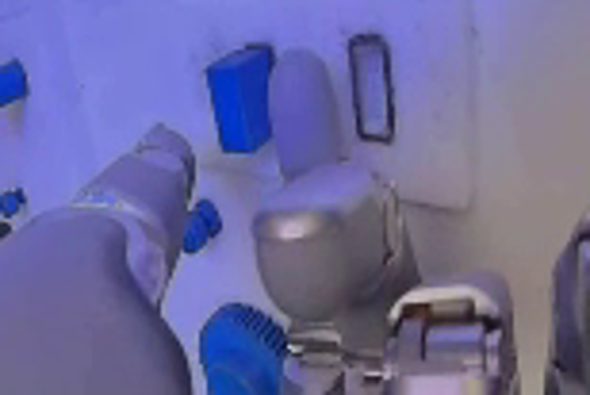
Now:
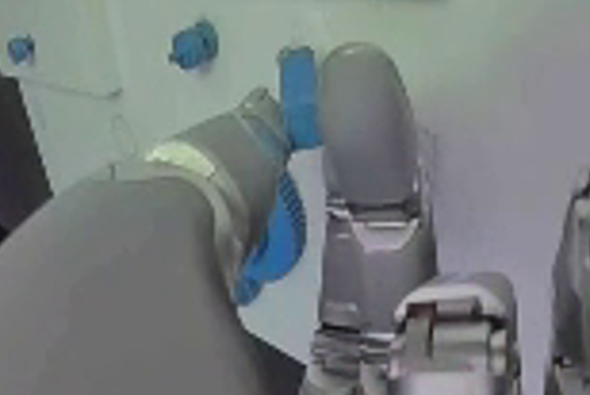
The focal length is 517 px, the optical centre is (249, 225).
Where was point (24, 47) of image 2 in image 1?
[16, 201]
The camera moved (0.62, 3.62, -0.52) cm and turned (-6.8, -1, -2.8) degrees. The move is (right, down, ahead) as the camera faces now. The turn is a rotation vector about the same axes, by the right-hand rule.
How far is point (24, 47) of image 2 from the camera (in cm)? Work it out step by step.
In image 1: (16, 201)
Lens distortion: too large to triangulate
Depth ≈ 28.1 cm
